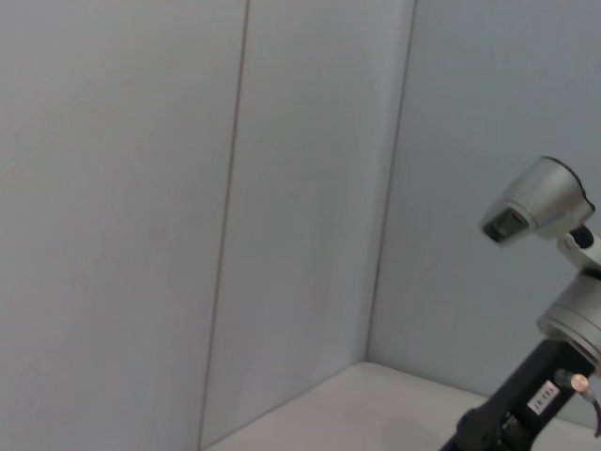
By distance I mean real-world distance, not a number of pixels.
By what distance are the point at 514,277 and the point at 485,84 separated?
24.3cm

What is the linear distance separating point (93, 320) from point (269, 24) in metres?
0.277

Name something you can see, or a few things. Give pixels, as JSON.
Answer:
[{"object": "black mount", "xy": [583, 238]}]

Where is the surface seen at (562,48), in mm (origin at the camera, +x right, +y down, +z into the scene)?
(313, -210, 673)

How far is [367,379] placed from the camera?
76.9 centimetres

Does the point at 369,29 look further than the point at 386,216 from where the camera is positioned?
No

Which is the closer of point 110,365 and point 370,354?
point 110,365

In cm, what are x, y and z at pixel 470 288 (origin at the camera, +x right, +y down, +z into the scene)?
(22.9, 7.9, 74.5)

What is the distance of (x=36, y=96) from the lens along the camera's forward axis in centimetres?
31.0

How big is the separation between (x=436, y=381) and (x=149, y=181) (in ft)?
1.780

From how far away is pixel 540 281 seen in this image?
702 mm

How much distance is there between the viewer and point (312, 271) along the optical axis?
635 millimetres

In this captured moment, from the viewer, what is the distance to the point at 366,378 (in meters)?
0.772

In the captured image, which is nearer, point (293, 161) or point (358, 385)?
point (293, 161)

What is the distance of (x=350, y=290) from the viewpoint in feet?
2.425

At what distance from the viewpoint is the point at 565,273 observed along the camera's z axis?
27.05 inches

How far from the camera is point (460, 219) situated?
74.4cm

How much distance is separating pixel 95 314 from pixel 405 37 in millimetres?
540
